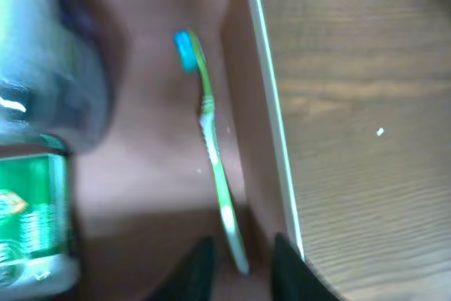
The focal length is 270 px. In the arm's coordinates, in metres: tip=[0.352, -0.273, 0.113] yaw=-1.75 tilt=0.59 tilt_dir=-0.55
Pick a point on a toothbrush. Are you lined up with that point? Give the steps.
Toothbrush: at (186, 40)
Going straight down, the gripper lands at: (198, 207)
Error right in the image ~ -0.012 m
Error up in the image ~ 0.129 m
Image right, in the arm's axes = (cos(yaw), sin(yaw)) = (cos(-1.75), sin(-1.75)) = (-0.178, -0.984)
Image up, in the arm's axes = (-sin(yaw), cos(yaw)) = (0.984, -0.178)
Move = error right * image right + error up * image up = -0.012 * (-0.178, -0.984) + 0.129 * (0.984, -0.178) = (0.129, -0.011) m
Goal = tip + move = (0.352, -0.273) + (0.129, -0.011) = (0.481, -0.284) m
Distance to move = sqrt(0.129**2 + (-0.011)**2) = 0.129 m
Lined up (within 0.02 m)? 0.129 >= 0.02, so no
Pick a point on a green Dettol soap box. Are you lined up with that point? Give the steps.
Green Dettol soap box: at (21, 264)
Going straight down, the gripper lands at: (198, 207)
Error right in the image ~ -0.106 m
Error up in the image ~ -0.028 m
Image right, in the arm's axes = (cos(yaw), sin(yaw)) = (cos(-1.75), sin(-1.75)) = (-0.178, -0.984)
Image up, in the arm's axes = (-sin(yaw), cos(yaw)) = (0.984, -0.178)
Move = error right * image right + error up * image up = -0.106 * (-0.178, -0.984) + (-0.028) * (0.984, -0.178) = (-0.009, 0.109) m
Goal = tip + move = (0.352, -0.273) + (-0.009, 0.109) = (0.343, -0.164) m
Distance to move = sqrt((-0.009)**2 + 0.109**2) = 0.109 m
Lined up (within 0.02 m)? 0.109 >= 0.02, so no
